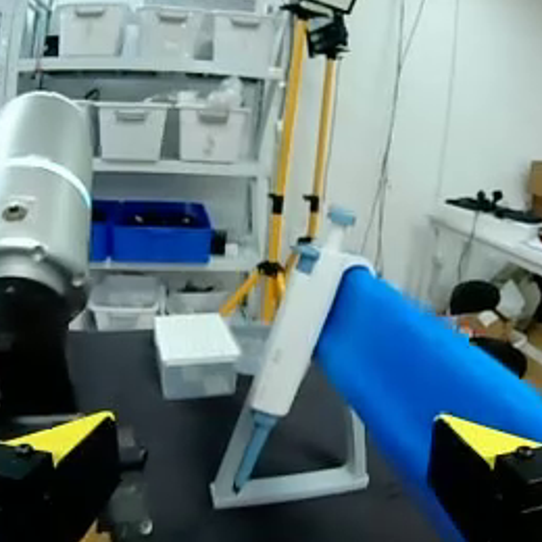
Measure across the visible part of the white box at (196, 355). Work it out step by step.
Physical size ≈ 10.3 cm
Edge pixels: (159, 359), (237, 352)
Size in the image = √((237 - 159)² + (359 - 352)²) = 78 px
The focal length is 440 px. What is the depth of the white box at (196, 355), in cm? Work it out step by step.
Depth = focal length · physical size / size in the image = 440 · 10.3 / 78 = 58.1 cm
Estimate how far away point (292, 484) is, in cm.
41.1
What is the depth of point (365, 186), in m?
2.56
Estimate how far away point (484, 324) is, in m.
2.11
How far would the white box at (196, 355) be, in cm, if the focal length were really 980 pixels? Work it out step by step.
Depth = focal length · physical size / size in the image = 980 · 10.3 / 78 = 129.4 cm
